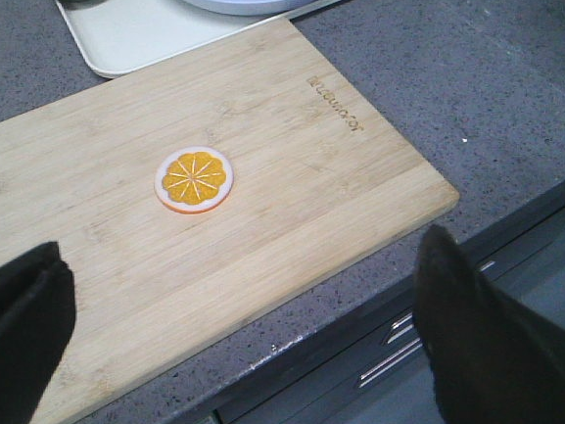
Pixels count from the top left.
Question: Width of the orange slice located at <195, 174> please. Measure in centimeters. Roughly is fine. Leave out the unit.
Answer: 6

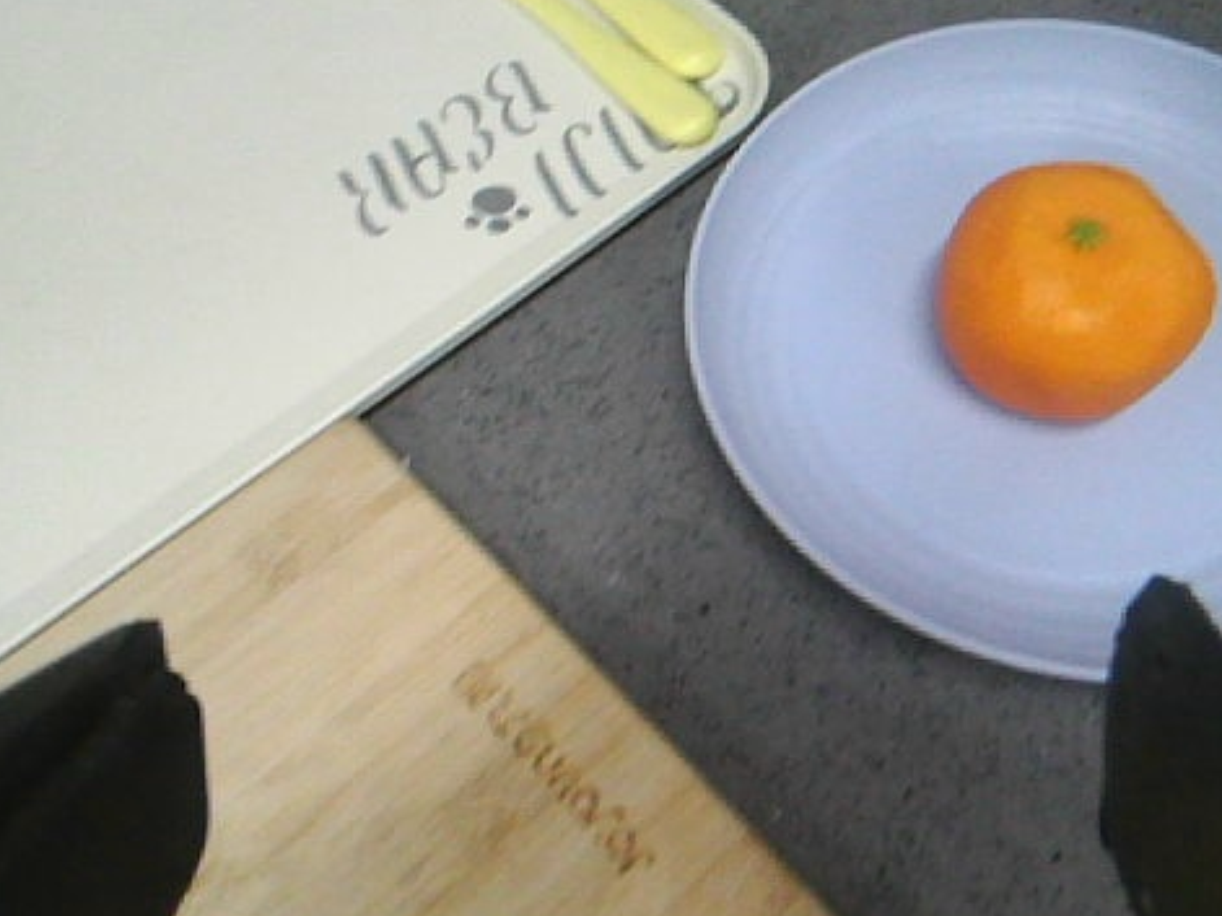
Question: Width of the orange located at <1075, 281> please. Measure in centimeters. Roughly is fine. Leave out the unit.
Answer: 7

